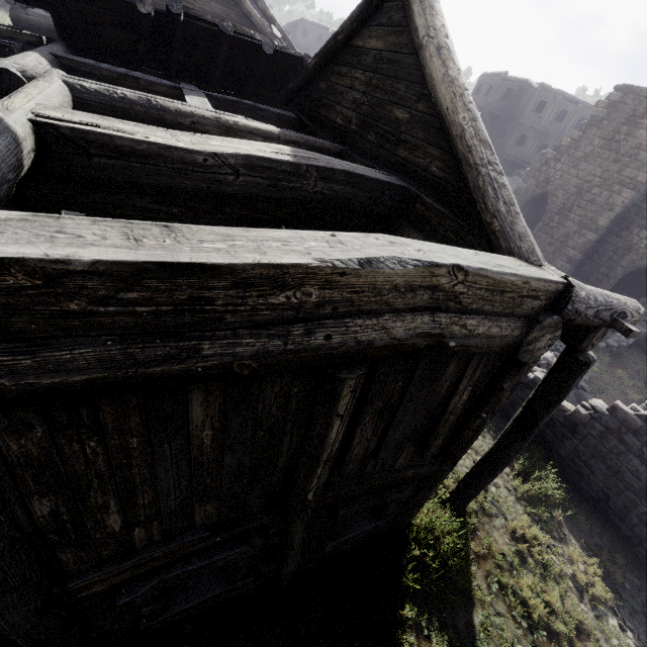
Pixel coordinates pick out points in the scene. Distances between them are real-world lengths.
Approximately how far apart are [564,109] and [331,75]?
3393cm

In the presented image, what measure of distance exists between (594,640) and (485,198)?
29.8 feet

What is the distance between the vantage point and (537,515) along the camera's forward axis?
8359 mm

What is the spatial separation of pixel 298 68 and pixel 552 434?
12384mm

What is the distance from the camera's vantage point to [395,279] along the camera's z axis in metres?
2.14

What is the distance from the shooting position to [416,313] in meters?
2.44

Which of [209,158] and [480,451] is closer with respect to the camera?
[209,158]

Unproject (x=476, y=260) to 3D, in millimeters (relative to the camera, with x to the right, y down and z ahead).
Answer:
(1221, -504, 2578)

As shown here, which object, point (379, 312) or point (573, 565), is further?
point (573, 565)

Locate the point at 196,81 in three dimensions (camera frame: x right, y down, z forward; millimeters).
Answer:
(-3141, -5993, 8008)

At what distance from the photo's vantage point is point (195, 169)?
10.6ft

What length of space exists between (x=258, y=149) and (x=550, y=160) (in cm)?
2365

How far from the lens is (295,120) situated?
7.14 m

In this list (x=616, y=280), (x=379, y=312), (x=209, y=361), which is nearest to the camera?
(x=209, y=361)

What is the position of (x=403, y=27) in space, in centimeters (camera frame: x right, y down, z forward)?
(118, -433, 474)

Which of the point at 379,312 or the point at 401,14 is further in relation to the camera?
the point at 401,14

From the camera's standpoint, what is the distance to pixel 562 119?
29391 millimetres

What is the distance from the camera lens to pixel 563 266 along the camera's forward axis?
1992 centimetres

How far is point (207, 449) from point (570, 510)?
11.0m

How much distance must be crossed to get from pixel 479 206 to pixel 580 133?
73.6ft

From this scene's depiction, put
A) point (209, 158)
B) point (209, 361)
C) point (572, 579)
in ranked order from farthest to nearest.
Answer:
1. point (572, 579)
2. point (209, 158)
3. point (209, 361)

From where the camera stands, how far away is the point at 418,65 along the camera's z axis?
14.7 ft

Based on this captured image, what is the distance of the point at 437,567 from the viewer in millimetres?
5977
